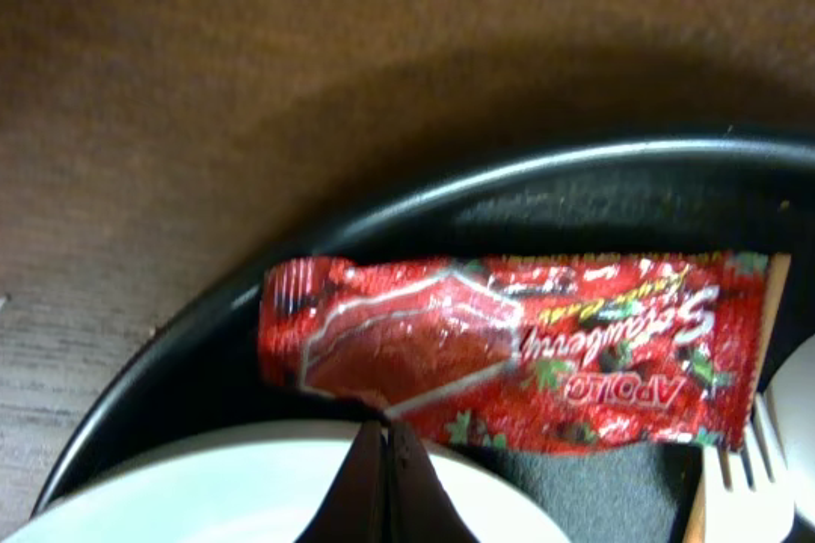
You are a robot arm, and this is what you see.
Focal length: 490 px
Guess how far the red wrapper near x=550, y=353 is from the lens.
around 13.0 centimetres

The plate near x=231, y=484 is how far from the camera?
around 12.1 centimetres

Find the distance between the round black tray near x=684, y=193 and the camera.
around 12.8 centimetres

